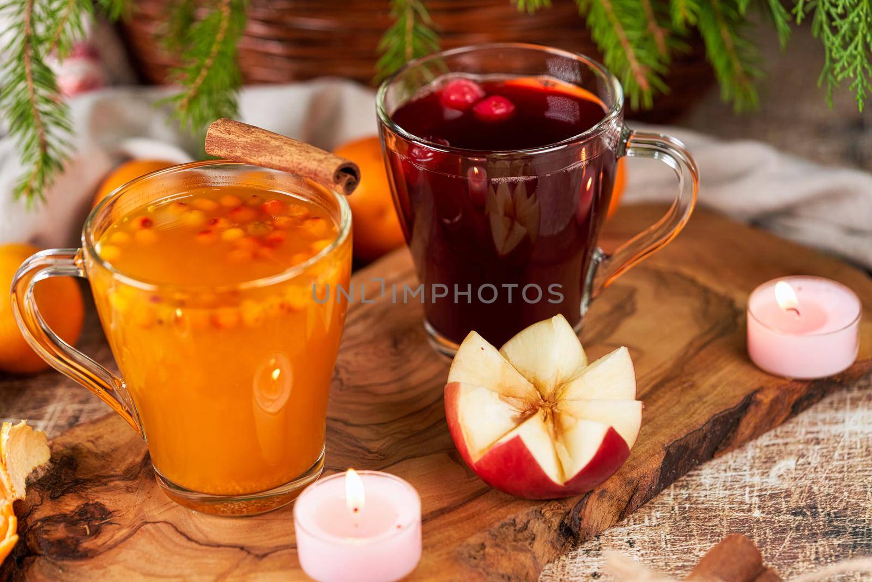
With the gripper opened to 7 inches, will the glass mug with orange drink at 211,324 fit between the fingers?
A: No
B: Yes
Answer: B
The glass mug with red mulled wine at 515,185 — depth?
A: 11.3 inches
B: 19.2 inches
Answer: B
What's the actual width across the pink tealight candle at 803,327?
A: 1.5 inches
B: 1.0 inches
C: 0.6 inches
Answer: A
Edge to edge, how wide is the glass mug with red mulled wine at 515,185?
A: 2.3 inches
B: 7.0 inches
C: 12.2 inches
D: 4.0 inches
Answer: D
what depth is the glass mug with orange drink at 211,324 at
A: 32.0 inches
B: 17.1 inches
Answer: B
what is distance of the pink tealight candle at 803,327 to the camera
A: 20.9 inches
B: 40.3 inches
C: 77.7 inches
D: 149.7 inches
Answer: A
